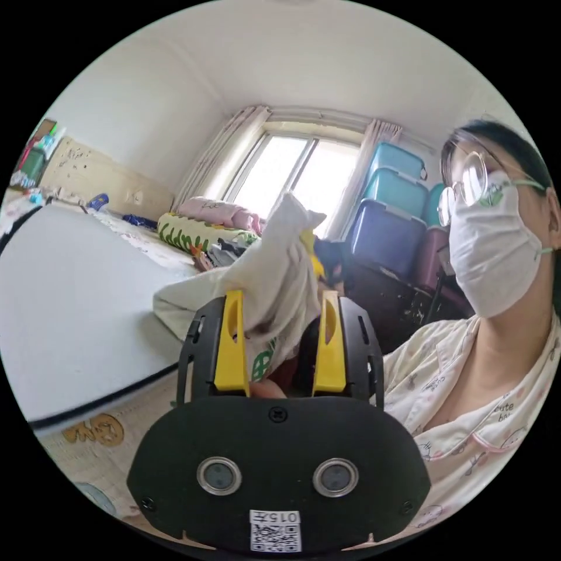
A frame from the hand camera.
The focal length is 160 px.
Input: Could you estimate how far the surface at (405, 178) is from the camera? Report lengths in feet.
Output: 5.1
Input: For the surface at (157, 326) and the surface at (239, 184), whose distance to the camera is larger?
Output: surface at (239, 184)
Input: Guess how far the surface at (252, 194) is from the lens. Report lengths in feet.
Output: 11.5
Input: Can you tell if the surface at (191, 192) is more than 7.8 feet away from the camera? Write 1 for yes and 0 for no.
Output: 1
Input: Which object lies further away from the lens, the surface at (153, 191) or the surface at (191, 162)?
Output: surface at (191, 162)
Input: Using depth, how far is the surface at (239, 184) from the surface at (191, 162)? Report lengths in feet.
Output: 5.9
